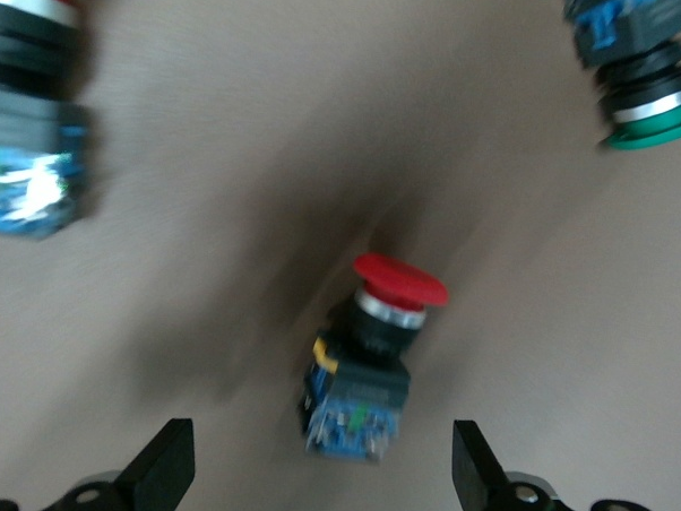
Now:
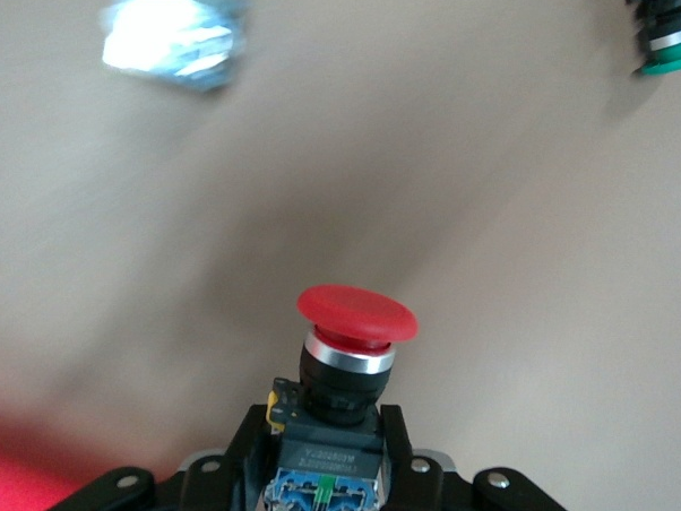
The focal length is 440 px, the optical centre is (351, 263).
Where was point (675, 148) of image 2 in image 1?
[657, 221]
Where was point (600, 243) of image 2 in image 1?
[575, 333]
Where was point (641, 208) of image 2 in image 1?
[622, 290]
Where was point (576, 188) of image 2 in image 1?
[542, 276]
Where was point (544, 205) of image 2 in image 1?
[505, 299]
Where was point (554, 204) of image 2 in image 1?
[517, 296]
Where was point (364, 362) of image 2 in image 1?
moved
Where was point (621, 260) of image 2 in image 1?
[602, 349]
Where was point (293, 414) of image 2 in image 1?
moved
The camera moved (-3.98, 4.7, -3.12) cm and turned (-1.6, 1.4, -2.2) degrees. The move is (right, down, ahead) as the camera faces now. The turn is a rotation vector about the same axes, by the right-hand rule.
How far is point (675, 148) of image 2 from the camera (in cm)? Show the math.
Match in image 1: (657, 221)
Lens distortion: small
With the camera's turn undone = (657, 221) rotated by (1.6, -1.4, 2.2) degrees = (644, 221)
Disparity in y = 221 - 148 = 73 px
Pixels from centre = 221 - 263 = -42 px
Depth = (focal length * move down - pixels from centre * move ahead) / disparity = (440 * 4.7 - (-42) * (-3.12)) / 73 = (2068 - 131.04) / 73 = 1936.96 / 73 = 26.5 cm
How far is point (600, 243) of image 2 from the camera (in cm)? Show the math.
Match in image 1: (575, 333)
Lens distortion: small
With the camera's turn undone = (575, 333) rotated by (1.6, -1.4, 2.2) degrees = (558, 328)
Disparity in y = 328 - 243 = 85 px
Pixels from centre = 328 - 263 = 65 px
Depth = (focal length * move down - pixels from centre * move ahead) / disparity = (440 * 4.7 - 65 * (-3.12)) / 85 = (2068 - (-202.8)) / 85 = 2270.8 / 85 = 26.7 cm
